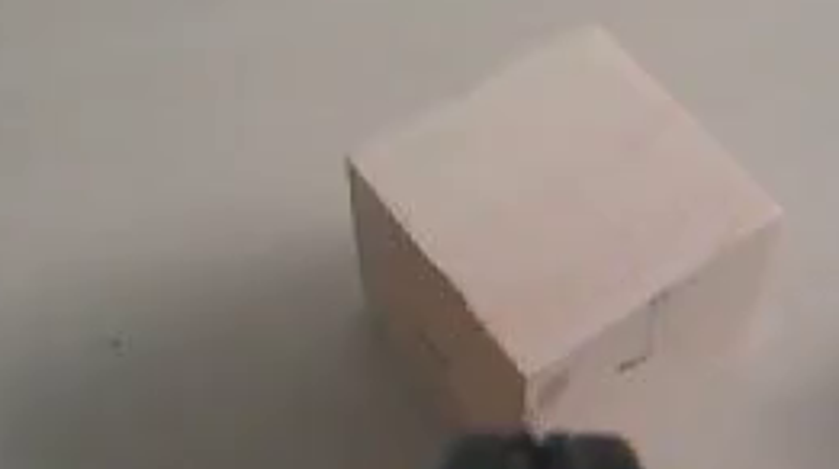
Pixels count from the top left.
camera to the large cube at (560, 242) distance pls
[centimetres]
Approx. 38.8 centimetres.
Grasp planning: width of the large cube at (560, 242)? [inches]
Approx. 4.1 inches.
